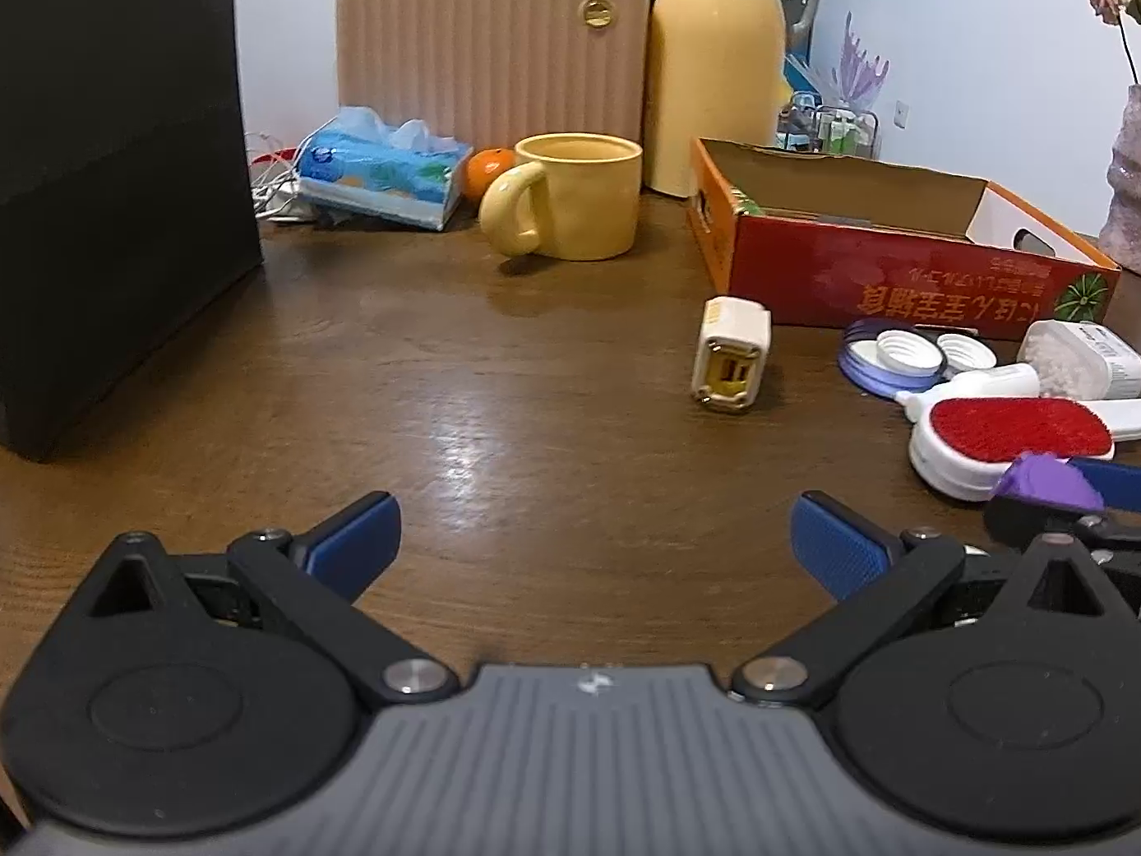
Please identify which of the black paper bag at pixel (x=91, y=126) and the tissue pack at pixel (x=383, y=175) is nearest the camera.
The black paper bag
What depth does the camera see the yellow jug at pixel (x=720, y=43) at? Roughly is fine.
Approximately 52 centimetres
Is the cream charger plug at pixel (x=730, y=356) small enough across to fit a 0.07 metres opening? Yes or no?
Yes
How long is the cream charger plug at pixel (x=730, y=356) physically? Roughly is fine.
Approximately 6 centimetres
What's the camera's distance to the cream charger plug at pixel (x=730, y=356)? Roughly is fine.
Approximately 29 centimetres
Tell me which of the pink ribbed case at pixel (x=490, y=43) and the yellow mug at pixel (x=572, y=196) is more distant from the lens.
The pink ribbed case
